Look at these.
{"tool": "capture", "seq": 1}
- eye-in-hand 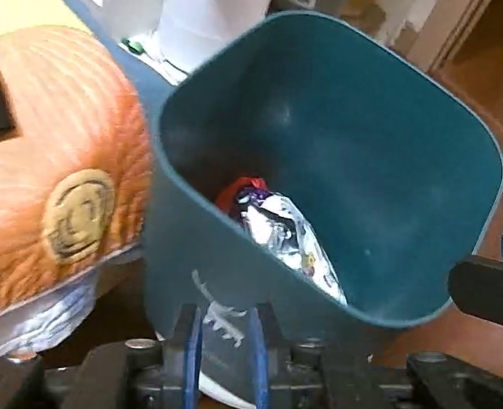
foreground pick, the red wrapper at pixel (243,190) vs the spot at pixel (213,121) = The spot at pixel (213,121)
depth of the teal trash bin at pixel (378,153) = 0.503 meters
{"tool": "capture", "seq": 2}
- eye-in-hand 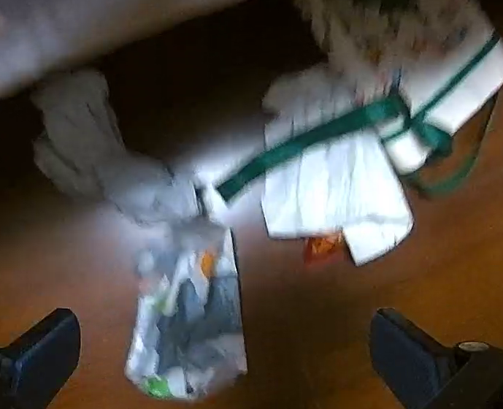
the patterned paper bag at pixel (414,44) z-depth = 0.373 meters
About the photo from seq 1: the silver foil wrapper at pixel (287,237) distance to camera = 0.550 meters
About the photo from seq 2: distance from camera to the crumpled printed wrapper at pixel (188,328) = 0.345 meters
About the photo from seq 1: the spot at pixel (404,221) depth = 0.513 meters
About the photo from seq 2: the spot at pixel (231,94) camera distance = 0.391 meters
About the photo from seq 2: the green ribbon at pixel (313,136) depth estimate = 0.365 meters
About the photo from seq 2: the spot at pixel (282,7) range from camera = 0.391 meters
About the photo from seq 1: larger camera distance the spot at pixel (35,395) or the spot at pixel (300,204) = The spot at pixel (300,204)
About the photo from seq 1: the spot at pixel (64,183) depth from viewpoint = 0.377 meters
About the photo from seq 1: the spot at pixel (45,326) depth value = 0.421 meters
